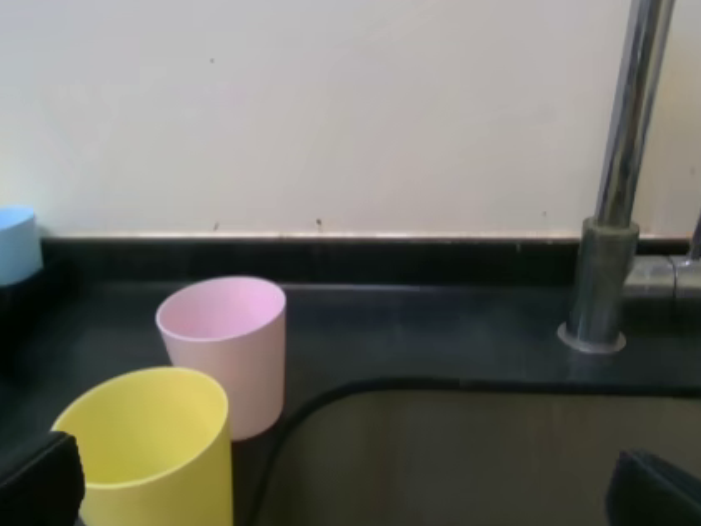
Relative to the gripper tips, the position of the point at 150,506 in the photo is lower.
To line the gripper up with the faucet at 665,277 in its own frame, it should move 22 cm right and 10 cm down.
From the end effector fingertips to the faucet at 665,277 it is 36 cm.
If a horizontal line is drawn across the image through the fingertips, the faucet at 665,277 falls above it.
